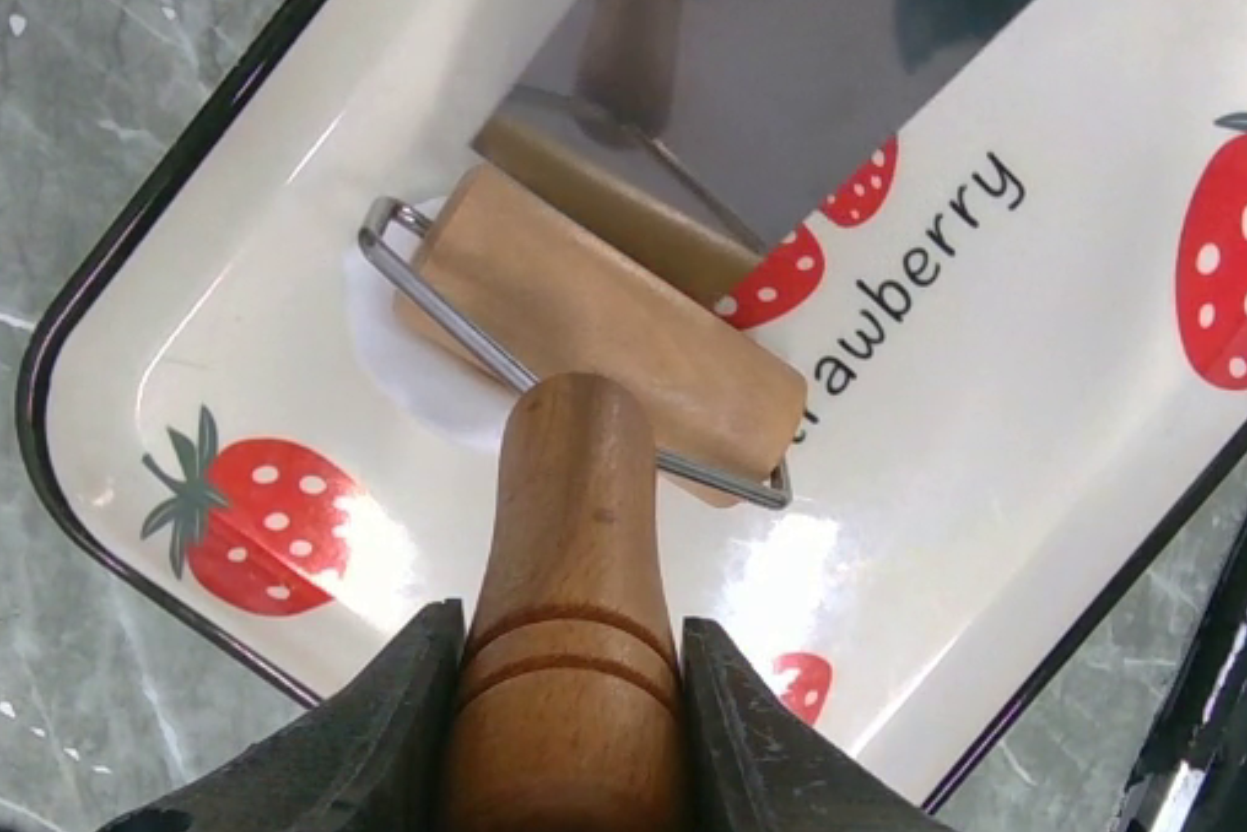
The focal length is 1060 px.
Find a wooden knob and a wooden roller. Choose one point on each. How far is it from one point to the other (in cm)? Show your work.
Wooden knob: pixel (563, 796), depth ≈ 8.4 cm
Wooden roller: pixel (575, 310), depth ≈ 23.6 cm
Offset in the image plane ≈ 6.8 cm
Depth offset = 23.6 − 8.4 = 15.2 cm
Total distance = √(offset in the image plane² + depth offset²) = √(6.8² + 15.2²) = 16.7 cm
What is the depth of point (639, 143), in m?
0.270
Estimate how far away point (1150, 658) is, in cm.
32.5
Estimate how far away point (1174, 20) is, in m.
0.286
